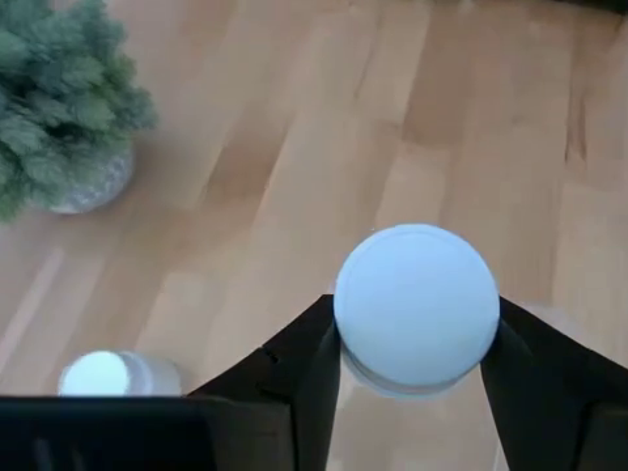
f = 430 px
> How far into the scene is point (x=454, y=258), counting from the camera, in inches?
3.5in.
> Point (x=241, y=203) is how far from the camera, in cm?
35.3cm.
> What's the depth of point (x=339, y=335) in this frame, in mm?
90mm.
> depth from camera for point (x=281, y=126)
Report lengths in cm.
37.9cm.
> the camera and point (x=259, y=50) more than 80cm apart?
No.
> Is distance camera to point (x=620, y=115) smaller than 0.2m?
No.
